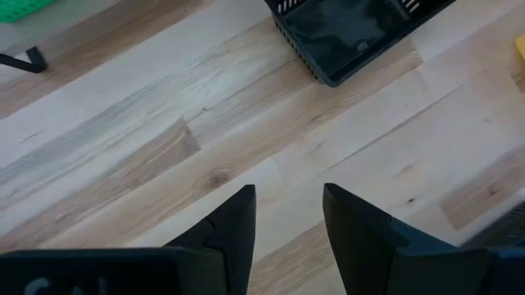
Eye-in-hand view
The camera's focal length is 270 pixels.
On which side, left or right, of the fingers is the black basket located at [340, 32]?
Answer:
right
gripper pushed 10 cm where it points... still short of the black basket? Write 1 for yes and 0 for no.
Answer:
1
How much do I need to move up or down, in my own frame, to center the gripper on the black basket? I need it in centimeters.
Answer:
7.8 cm up
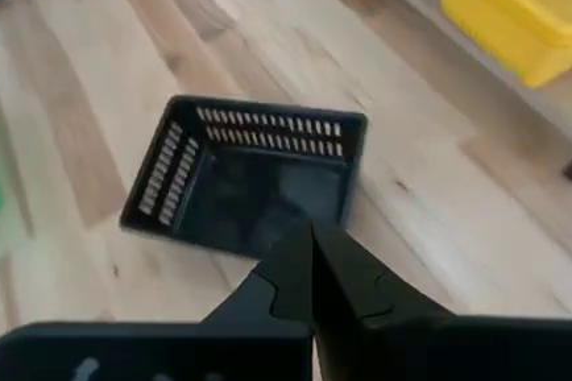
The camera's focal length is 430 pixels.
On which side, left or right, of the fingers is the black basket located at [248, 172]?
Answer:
left
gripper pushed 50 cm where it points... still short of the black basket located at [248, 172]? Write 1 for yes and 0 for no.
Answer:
0
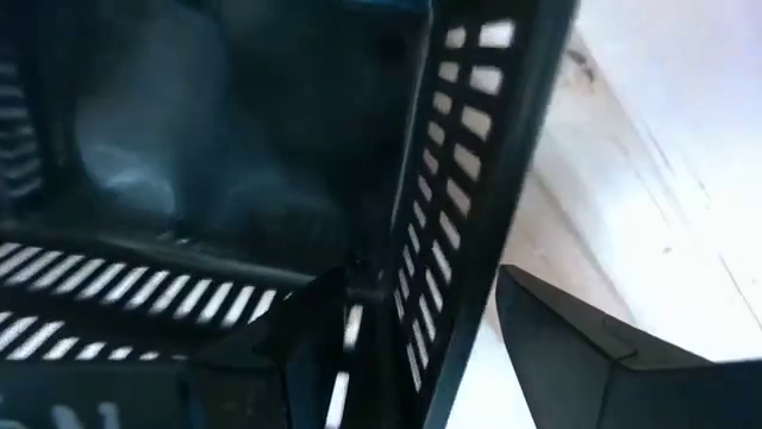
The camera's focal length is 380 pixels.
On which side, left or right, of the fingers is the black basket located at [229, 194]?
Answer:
left
